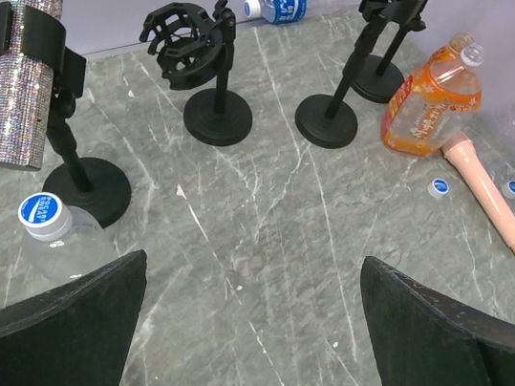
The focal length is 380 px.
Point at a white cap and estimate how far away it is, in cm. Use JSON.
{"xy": [45, 216], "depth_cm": 26.7}
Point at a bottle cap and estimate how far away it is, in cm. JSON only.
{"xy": [251, 6], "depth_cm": 69.0}
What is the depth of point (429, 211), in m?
0.60
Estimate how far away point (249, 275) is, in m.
0.50
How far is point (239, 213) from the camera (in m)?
0.54
